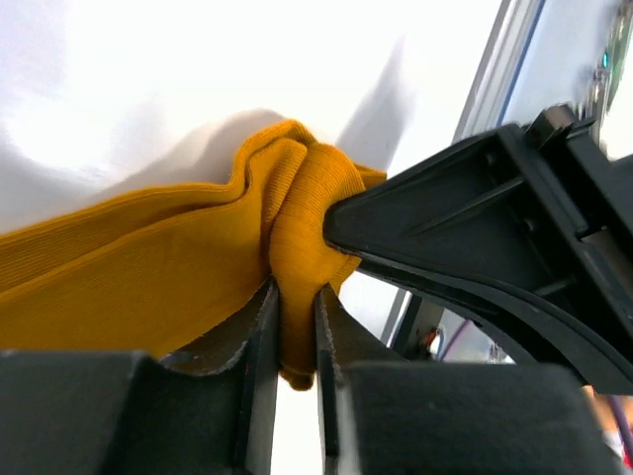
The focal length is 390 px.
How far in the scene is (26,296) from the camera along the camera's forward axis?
0.09 m

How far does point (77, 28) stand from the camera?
0.299ft

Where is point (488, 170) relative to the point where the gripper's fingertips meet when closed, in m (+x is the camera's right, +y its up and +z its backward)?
(0.078, 0.046, -0.010)

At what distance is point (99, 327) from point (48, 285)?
0.063ft

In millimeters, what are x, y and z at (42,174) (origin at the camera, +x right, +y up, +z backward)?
(-67, 16, -95)

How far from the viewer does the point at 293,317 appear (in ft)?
0.41

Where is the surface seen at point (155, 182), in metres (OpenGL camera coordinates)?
(-0.049, 0.018, -0.118)

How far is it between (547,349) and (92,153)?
0.561ft

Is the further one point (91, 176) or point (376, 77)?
point (376, 77)

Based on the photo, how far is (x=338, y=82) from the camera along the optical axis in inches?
6.69

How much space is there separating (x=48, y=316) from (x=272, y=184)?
77 mm

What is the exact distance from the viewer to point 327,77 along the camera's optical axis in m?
0.16

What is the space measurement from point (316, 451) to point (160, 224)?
0.23 metres

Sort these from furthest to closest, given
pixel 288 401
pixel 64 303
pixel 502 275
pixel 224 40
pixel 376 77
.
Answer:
pixel 288 401
pixel 376 77
pixel 502 275
pixel 224 40
pixel 64 303

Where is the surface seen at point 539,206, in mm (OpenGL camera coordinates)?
(81, 12, -139)

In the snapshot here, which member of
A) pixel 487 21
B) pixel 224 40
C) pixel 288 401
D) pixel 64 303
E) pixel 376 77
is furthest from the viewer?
pixel 487 21

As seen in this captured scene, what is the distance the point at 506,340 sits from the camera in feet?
0.54

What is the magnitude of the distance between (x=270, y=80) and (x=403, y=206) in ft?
0.23

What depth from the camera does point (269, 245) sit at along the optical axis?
0.14 m

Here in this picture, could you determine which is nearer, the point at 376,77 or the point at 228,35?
the point at 228,35

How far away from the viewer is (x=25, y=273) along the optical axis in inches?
3.72

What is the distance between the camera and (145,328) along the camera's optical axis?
0.391ft

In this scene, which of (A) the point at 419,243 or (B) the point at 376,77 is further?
(B) the point at 376,77

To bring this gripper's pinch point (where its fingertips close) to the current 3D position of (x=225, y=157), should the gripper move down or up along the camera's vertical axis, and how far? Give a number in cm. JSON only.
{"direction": "up", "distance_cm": 4.7}

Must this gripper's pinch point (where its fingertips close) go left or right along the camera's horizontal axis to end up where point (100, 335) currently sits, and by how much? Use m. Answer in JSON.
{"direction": "left", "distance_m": 0.056}

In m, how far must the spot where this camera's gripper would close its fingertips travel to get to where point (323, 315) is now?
0.05

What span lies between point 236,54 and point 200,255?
0.07 m
